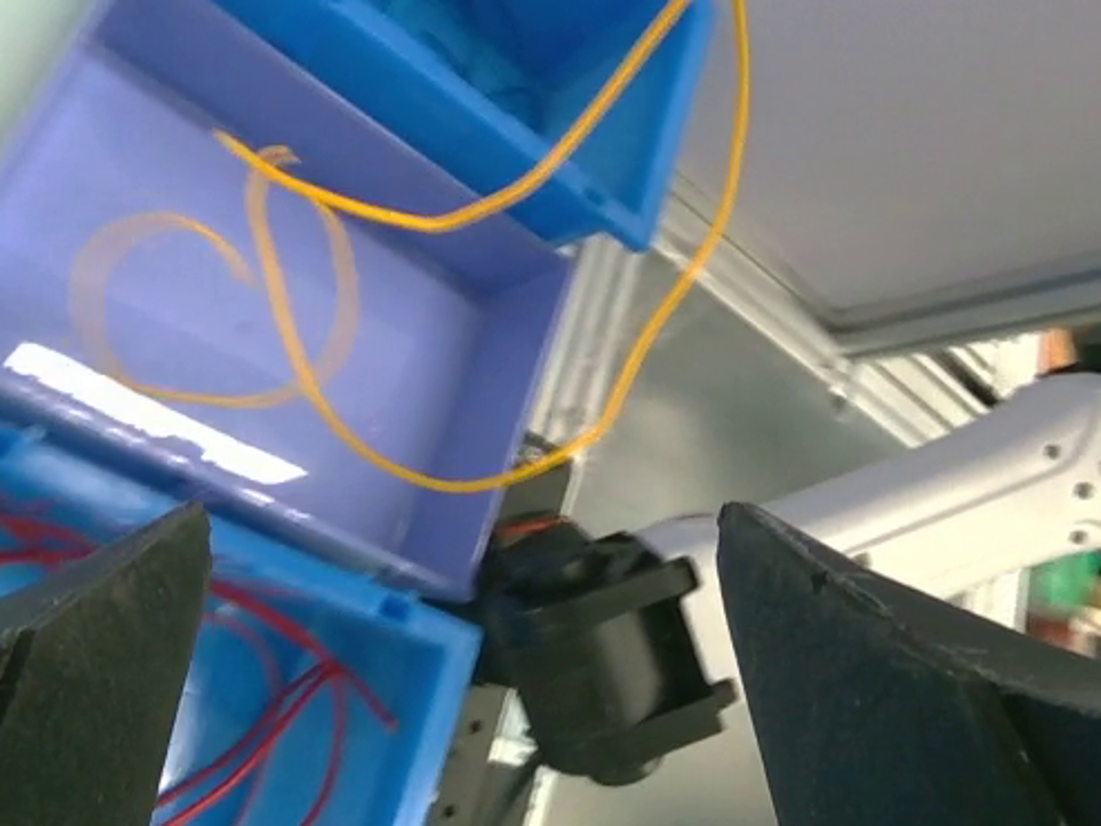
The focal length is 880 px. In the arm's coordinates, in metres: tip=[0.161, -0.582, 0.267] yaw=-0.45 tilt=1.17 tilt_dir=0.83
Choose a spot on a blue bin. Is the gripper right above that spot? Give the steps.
Blue bin: at (465, 7)
Where the gripper would land: (126, 565)
Error right in the picture: about 0.151 m
Error up in the picture: about 0.298 m
Picture right, in the arm's axes = (cos(yaw), sin(yaw)) = (cos(-0.45), sin(-0.45)) = (0.900, -0.435)
Picture up, in the arm's axes = (-sin(yaw), cos(yaw)) = (0.435, 0.900)
Move = error right * picture right + error up * picture up = 0.151 * (0.900, -0.435) + 0.298 * (0.435, 0.900) = (0.266, 0.203) m
Goal = tip + move = (0.161, -0.582) + (0.266, 0.203) = (0.427, -0.379) m
Length of the move = sqrt(0.266^2 + 0.203^2) = 0.335 m
Lined up (within 0.02 m)? 0.335 >= 0.02, so no
